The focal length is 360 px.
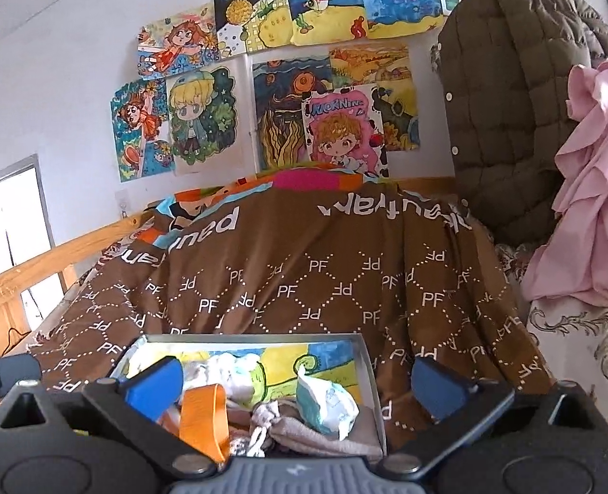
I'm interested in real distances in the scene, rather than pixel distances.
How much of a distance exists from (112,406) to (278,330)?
50.0cm

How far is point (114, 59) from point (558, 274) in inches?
59.23

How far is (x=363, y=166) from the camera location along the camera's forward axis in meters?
1.108

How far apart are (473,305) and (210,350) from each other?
0.422 m

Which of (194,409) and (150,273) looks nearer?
(194,409)

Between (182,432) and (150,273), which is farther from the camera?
(150,273)

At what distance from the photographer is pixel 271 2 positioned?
1.004 m

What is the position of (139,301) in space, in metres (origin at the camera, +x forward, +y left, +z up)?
(0.626, 0.312, -0.100)

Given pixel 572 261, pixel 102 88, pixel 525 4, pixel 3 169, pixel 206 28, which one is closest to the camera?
pixel 572 261

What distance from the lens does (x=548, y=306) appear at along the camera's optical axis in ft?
1.404

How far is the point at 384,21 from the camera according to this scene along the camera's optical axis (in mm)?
977

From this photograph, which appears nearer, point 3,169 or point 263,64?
point 263,64

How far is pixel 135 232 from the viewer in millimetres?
950

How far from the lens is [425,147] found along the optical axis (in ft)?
3.538

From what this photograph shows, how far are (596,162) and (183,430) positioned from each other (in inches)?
25.29

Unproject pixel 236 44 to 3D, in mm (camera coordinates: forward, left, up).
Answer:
(1055, 223, 687)

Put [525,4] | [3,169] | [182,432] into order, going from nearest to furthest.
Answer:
[182,432], [525,4], [3,169]

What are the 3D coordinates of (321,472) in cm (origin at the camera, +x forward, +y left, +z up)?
(5.2, -0.3, -3.8)

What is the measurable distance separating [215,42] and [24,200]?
1186mm

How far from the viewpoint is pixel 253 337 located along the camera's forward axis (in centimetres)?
52.5

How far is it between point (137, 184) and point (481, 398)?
1356 millimetres

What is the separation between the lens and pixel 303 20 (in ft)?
3.320

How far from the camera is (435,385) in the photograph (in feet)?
0.344
